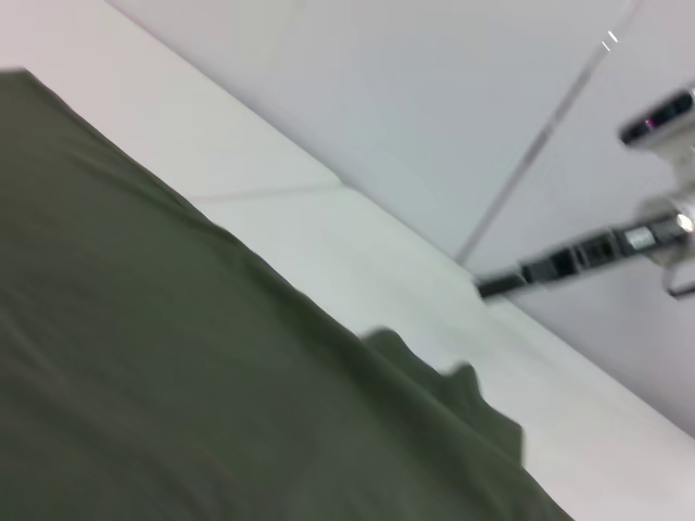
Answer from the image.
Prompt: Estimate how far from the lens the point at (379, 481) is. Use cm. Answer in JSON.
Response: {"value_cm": 42.0}

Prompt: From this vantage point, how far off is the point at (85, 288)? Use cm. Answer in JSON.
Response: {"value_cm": 42.9}

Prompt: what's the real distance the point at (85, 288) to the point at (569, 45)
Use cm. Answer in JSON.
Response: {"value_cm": 63.8}

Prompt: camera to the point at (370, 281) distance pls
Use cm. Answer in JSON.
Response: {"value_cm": 69.1}

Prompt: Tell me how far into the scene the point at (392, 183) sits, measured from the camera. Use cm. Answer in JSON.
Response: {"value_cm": 92.6}

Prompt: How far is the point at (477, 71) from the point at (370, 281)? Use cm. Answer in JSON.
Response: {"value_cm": 34.1}

